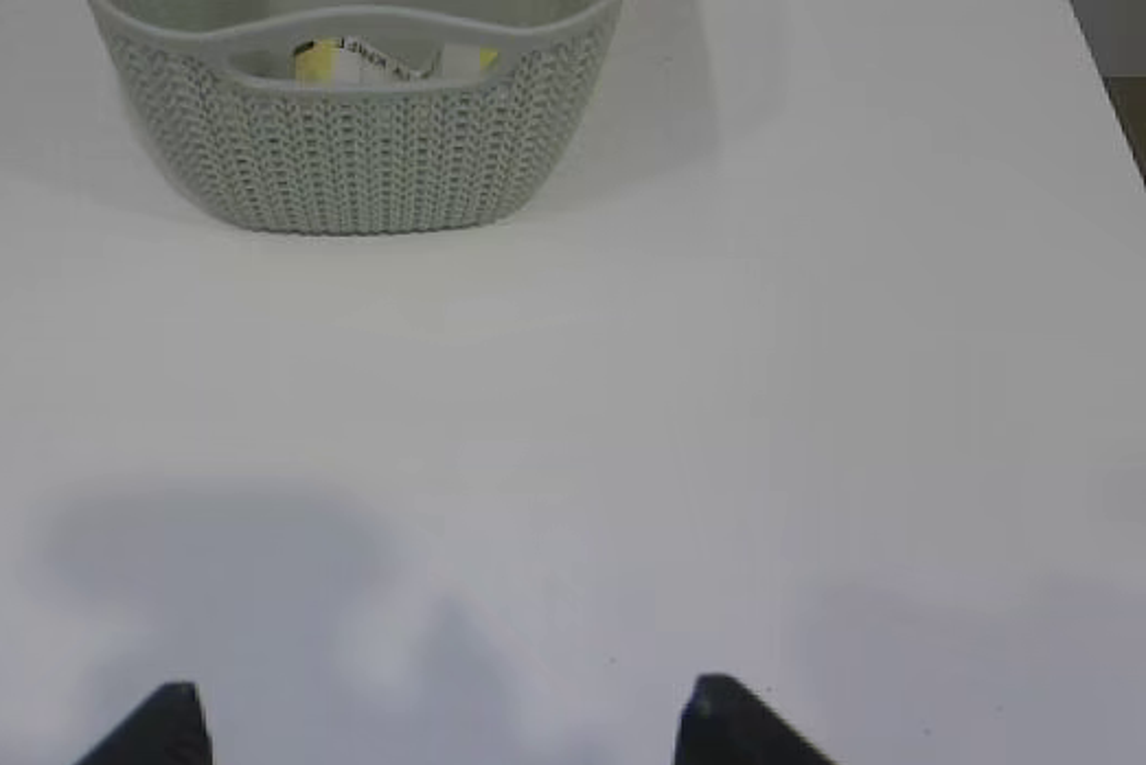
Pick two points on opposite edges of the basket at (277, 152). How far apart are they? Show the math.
Physical size ≈ 12.9 cm
Opposite edges: (139, 117), (579, 117)
Apparent size = 579 - 139 = 440 px
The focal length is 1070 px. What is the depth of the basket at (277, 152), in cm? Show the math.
Distance = focal length · physical size / apparent size = 1070 · 12.9 / 440 = 31.4 cm
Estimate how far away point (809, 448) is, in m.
0.329
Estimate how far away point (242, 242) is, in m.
0.356
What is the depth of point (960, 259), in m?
0.363
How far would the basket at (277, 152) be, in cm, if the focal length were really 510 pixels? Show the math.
Distance = focal length · physical size / apparent size = 510 · 12.9 / 440 = 15.0 cm
